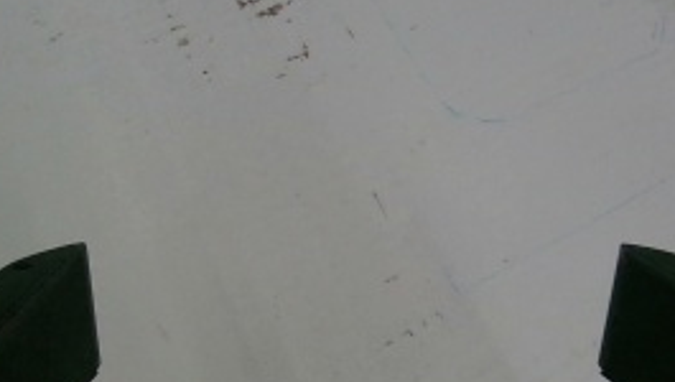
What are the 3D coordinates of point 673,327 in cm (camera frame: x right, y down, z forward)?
(4.9, 2.0, 8.3)

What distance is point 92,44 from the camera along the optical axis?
29.6cm

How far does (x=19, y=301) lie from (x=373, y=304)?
20.9cm

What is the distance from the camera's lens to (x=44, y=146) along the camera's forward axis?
10.59 inches

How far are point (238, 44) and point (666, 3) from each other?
280 millimetres

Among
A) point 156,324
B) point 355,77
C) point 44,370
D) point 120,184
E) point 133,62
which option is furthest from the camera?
point 355,77

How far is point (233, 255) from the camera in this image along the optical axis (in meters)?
0.264

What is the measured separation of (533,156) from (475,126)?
36mm

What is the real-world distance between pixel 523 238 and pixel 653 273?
216mm

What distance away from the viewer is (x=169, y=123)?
0.938ft

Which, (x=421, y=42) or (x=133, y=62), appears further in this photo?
(x=421, y=42)

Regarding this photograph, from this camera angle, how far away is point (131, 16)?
307 millimetres

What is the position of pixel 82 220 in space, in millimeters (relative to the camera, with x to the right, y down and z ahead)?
(-123, 14, 258)

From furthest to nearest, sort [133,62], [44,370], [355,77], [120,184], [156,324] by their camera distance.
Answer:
1. [355,77]
2. [133,62]
3. [120,184]
4. [156,324]
5. [44,370]

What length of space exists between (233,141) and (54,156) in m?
0.089

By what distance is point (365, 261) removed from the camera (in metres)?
0.275

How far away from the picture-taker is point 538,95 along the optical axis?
0.335 meters

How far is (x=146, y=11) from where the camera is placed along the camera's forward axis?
0.310 meters

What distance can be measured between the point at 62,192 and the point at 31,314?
0.699 feet

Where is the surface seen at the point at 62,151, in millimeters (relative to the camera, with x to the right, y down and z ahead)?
(-138, -20, 269)

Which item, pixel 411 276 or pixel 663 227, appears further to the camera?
pixel 663 227

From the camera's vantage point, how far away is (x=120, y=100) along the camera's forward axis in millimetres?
286
